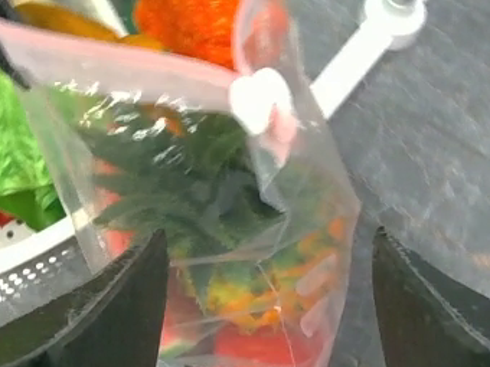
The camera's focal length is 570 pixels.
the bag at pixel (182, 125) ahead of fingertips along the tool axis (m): 0.045
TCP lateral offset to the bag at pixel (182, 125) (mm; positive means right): -27
